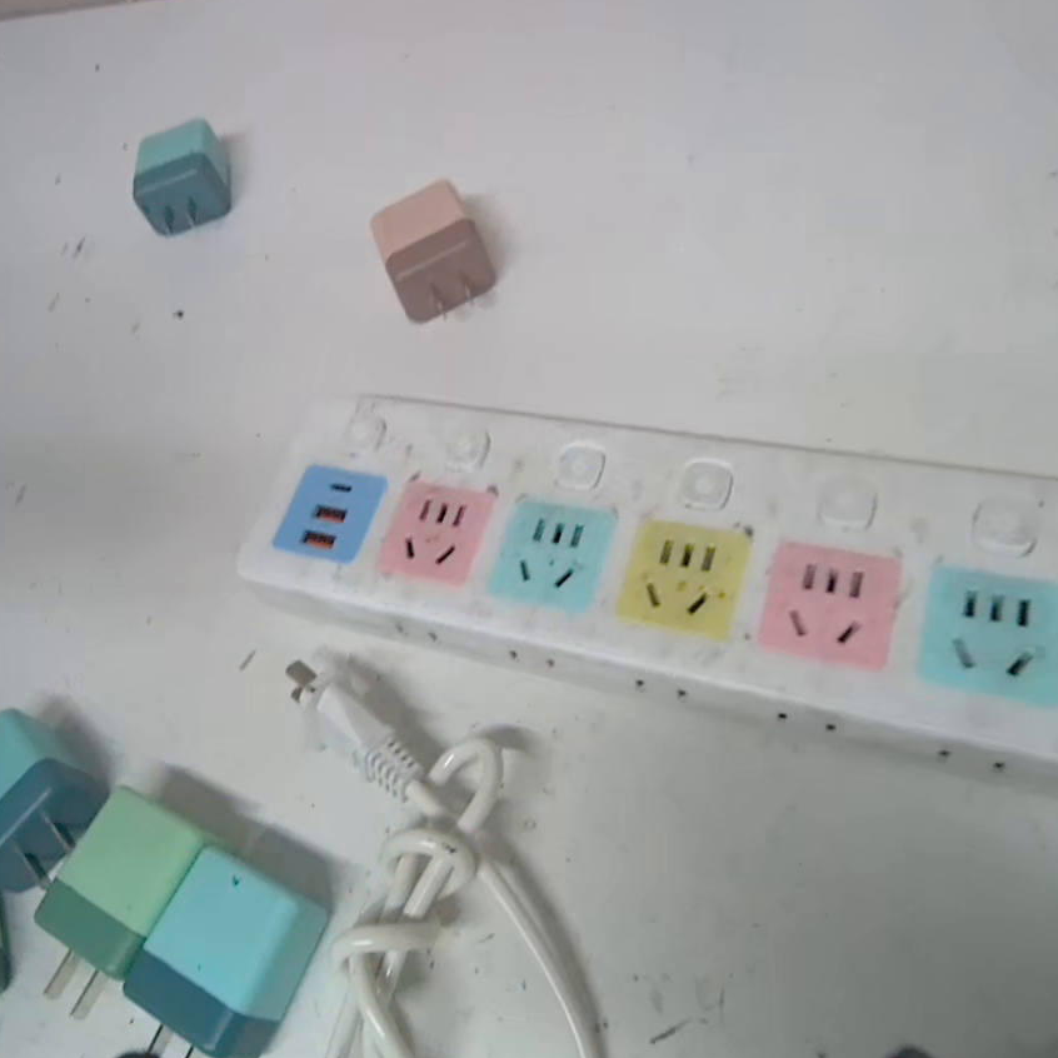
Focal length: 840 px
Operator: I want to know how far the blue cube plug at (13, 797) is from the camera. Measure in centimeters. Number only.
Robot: 28.1
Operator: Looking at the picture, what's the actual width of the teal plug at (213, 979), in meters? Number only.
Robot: 0.045
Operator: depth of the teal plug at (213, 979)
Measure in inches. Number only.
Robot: 9.4
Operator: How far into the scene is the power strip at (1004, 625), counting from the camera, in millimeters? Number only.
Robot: 224
